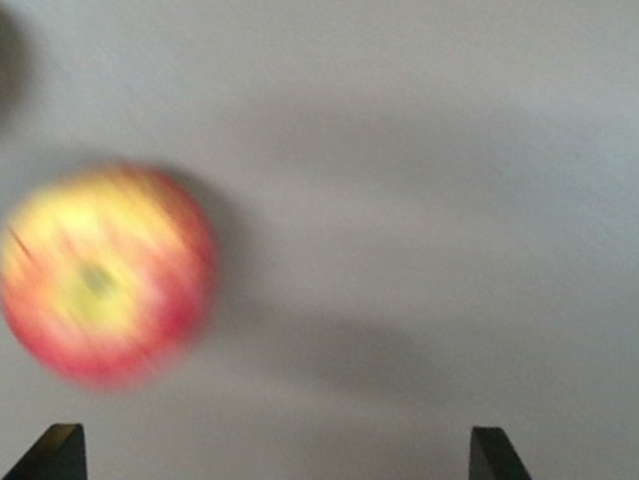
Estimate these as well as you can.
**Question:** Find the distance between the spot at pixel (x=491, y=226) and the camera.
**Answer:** 10.8 in

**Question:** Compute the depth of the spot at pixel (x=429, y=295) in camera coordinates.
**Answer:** 11.0 in

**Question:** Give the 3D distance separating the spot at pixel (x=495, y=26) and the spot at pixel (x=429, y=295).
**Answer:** 4.5 in

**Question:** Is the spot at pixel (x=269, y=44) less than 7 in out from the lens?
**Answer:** No

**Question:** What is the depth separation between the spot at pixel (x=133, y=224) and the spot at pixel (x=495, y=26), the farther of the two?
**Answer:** 2.1 in

